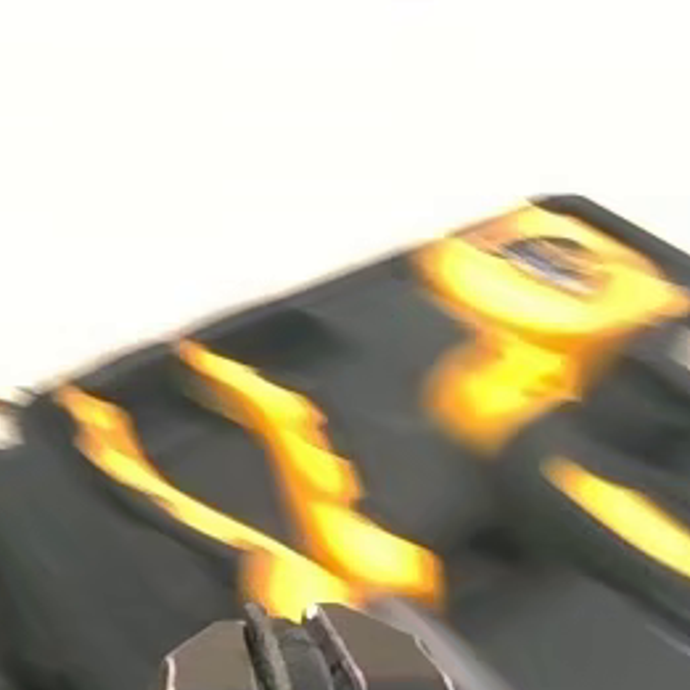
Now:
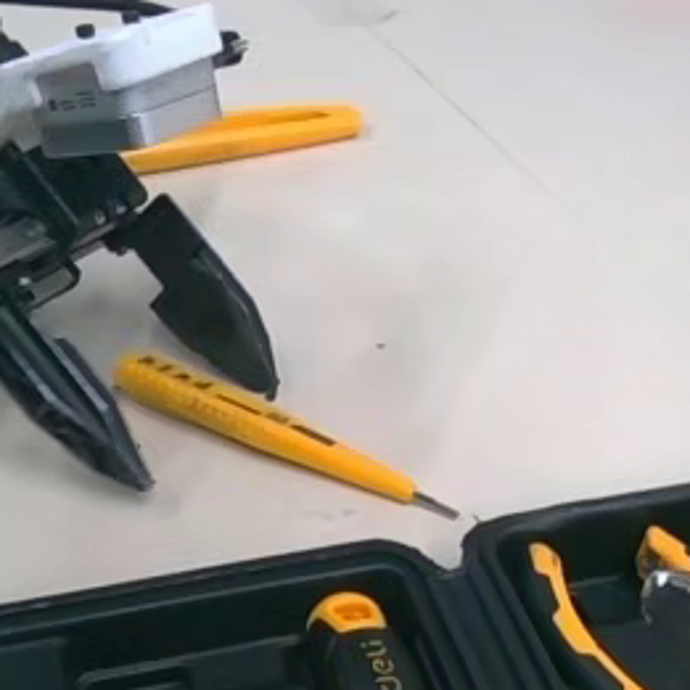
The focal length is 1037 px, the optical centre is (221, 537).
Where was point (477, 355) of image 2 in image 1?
[34, 244]
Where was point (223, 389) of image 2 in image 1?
out of view
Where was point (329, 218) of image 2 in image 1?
out of view
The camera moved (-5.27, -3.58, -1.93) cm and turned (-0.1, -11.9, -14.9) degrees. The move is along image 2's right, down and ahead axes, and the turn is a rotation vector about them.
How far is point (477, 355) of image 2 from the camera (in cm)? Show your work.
Same point in image 1: (34, 244)
Lens distortion: small
Without the rotation = (34, 244) rotated by (0.1, 11.9, 14.9) degrees = (330, 234)
Parallax in x = 330 - 477 = -147 px
Pixels from centre = 330 - 221 = 109 px
Depth = (focal length * move right - pixels from centre * move ahead) / parallax = (1037 * (-5.27) - 109 * (-1.93)) / (-147) = (-5464.99 - (-210.37)) / (-147) = -5254.62 / (-147) = 35.7 cm
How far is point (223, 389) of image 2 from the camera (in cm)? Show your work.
Same point in image 1: out of view, so can't triangulate
Depth by eye ≈ 33.3 cm
